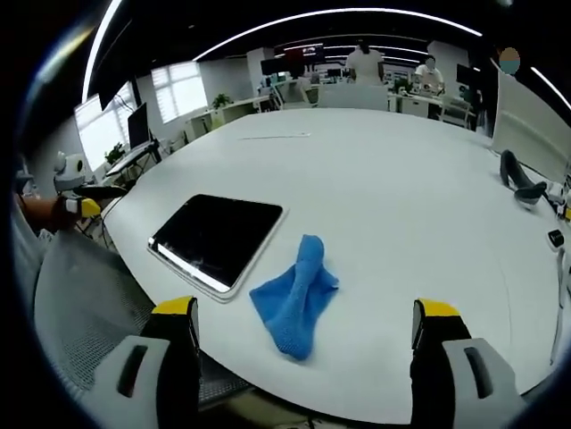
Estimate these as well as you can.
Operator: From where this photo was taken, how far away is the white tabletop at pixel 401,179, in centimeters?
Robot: ~31.7 centimeters
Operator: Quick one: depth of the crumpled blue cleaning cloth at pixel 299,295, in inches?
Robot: ~5.9 inches
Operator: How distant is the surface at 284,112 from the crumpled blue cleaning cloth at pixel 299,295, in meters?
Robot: ~1.225 meters
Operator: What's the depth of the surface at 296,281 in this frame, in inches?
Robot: ~6.4 inches
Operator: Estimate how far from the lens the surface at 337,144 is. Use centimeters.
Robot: ~49.1 centimeters
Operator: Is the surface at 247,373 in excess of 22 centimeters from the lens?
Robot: no
